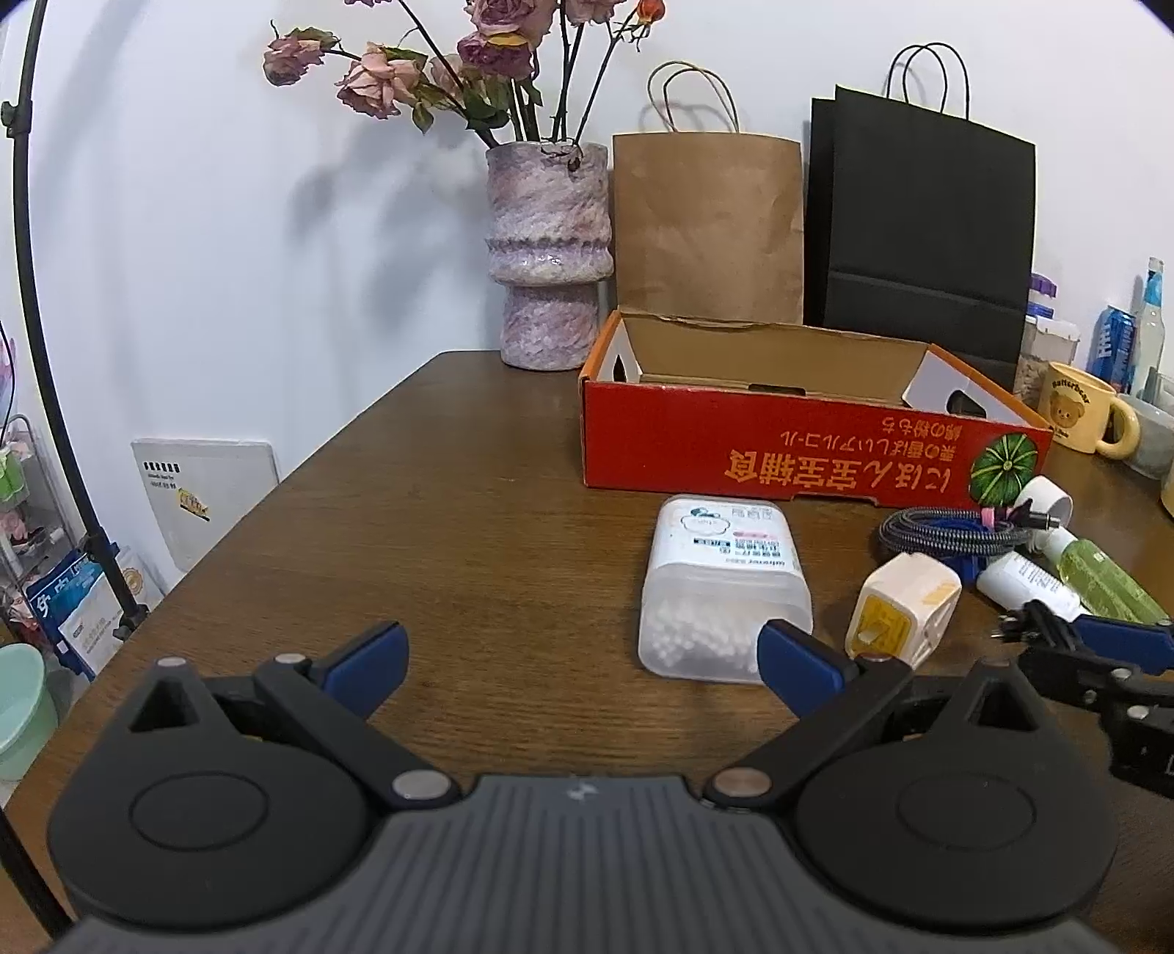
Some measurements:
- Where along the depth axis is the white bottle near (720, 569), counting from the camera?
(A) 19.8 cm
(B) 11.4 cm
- A
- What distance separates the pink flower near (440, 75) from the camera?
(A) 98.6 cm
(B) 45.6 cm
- B
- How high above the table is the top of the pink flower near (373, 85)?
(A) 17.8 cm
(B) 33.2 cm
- B
